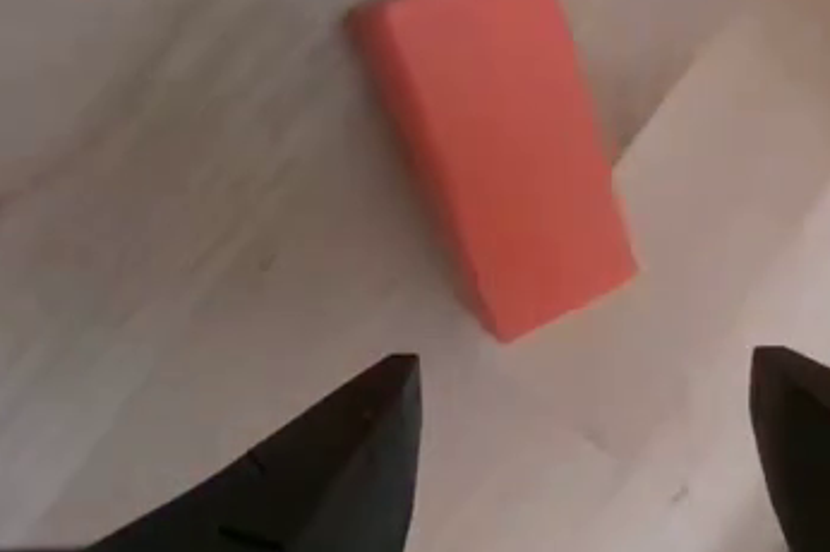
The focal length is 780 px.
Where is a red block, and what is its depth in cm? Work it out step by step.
Location: (497, 135)
Endpoints: (415, 180), (593, 114)
Size in pixels = √((593 - 415)² + (180 - 114)²) = 190 px
True size ≈ 3.1 cm
Distance = focal length · true size / size in pixels = 780 · 3.1 / 190 = 12.7 cm
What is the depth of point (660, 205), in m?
0.154
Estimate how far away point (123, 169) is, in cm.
11.4
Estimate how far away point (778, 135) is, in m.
0.162
